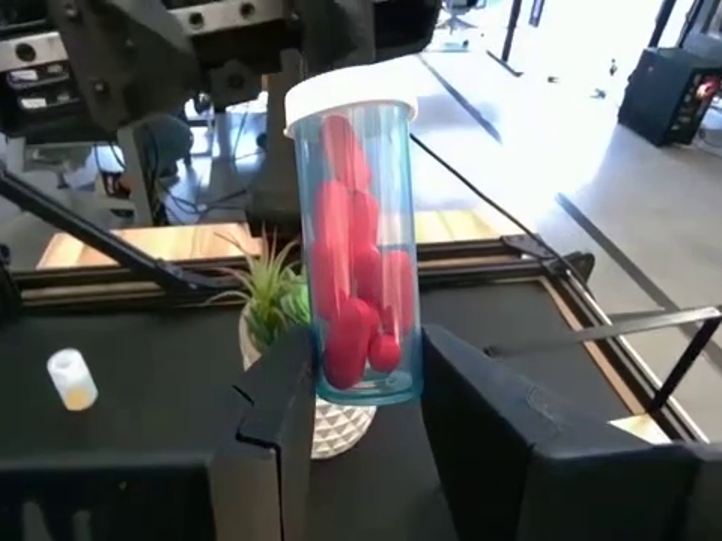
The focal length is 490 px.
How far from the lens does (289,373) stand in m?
0.080

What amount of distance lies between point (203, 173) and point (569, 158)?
2282 mm

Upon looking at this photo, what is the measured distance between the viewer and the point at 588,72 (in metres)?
4.306

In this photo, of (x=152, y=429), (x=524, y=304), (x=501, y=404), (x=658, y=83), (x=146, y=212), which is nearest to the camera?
(x=501, y=404)

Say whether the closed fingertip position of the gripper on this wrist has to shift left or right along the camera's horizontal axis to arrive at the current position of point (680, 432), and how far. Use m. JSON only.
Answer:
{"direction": "right", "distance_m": 0.306}

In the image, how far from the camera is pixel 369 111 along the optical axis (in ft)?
0.320

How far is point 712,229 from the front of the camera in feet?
8.497

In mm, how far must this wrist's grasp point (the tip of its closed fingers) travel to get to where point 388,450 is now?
405

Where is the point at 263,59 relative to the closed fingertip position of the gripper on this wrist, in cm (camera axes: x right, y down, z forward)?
(-4.4, -10.7, 9.3)

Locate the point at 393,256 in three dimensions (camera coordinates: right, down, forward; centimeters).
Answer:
(0.6, -0.3, 9.9)

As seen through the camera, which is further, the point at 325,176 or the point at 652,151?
the point at 652,151

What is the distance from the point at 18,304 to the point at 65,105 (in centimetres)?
51.5

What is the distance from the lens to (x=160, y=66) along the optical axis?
0.555 ft

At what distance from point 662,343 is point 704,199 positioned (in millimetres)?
1441

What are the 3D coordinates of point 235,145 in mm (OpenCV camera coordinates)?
(-735, -731, 2821)

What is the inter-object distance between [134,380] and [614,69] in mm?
4694

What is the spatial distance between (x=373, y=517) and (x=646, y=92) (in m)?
3.852

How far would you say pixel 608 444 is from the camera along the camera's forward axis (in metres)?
0.060

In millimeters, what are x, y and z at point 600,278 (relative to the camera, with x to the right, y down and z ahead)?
(1041, 36, 2201)

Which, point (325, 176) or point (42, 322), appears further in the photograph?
point (42, 322)

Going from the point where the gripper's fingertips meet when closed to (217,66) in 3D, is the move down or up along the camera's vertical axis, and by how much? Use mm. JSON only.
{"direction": "up", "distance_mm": 102}

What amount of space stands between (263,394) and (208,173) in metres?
2.645

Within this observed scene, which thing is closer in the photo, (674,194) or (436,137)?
(674,194)

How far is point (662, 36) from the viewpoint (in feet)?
12.346

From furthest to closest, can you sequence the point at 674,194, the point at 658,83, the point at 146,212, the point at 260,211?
the point at 658,83
the point at 674,194
the point at 146,212
the point at 260,211

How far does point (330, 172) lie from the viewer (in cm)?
9.8

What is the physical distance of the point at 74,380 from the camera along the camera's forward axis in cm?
47.0
